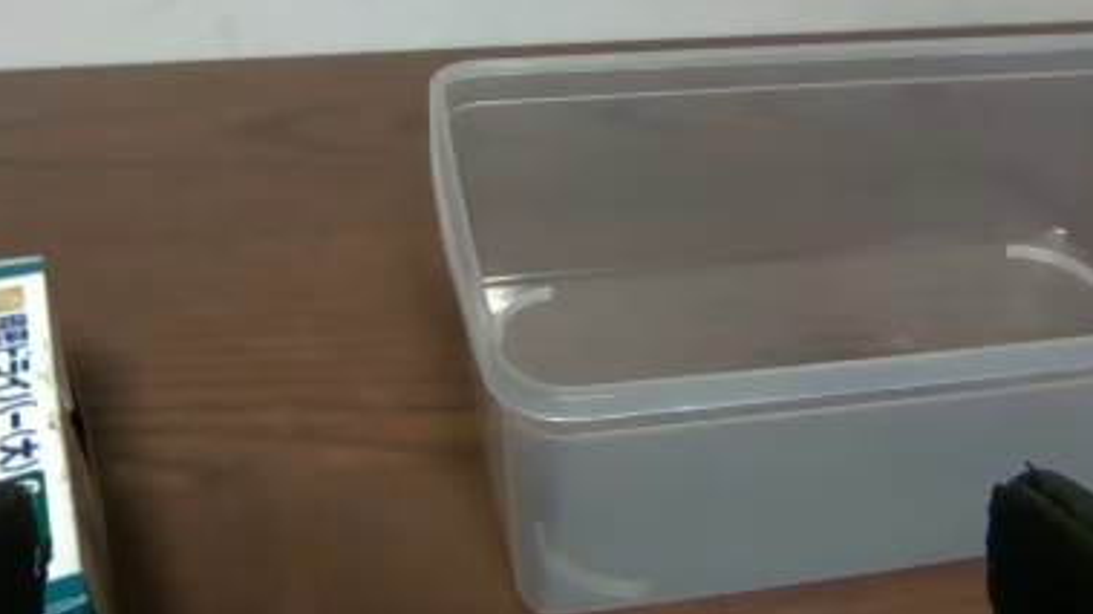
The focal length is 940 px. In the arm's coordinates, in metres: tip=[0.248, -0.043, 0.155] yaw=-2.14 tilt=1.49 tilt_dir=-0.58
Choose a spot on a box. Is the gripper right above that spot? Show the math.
Box: pixel (863, 272)
Spot straight below the gripper: below the picture
Offset right in the picture ≈ 0.155 m
Offset up in the picture ≈ 0.276 m
Picture right, in the arm's axes = (cos(yaw), sin(yaw)) = (cos(-2.14), sin(-2.14)) = (-0.539, -0.842)
Picture up, in the arm's axes = (-sin(yaw), cos(yaw)) = (0.842, -0.539)
Move = offset right * picture right + offset up * picture up = 0.155 * (-0.539, -0.842) + 0.276 * (0.842, -0.539) = (0.149, -0.279) m
Target = tip + move = (0.248, -0.043) + (0.149, -0.279) = (0.397, -0.322) m
Distance to move = sqrt(0.149^2 + (-0.279)^2) = 0.316 m
Lined up (within 0.02 m)? 0.316 >= 0.02, so no
